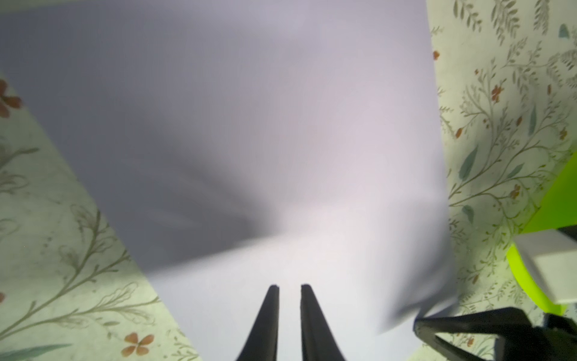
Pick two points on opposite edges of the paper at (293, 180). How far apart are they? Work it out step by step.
Physical size ~ 23.3 cm
Edges: (80, 180), (444, 180)
Apparent size = 444 - 80 = 364 px
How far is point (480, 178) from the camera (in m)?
0.184
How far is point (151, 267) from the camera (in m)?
0.104
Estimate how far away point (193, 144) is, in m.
0.099
